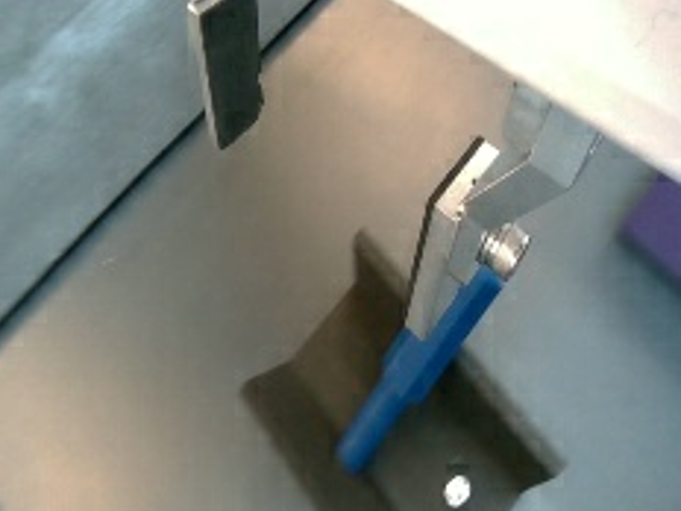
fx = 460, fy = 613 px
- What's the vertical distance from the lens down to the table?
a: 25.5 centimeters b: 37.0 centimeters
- a
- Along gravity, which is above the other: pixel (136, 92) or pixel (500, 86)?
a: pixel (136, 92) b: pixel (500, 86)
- a
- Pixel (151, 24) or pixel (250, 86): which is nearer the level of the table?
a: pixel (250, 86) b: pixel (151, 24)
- b
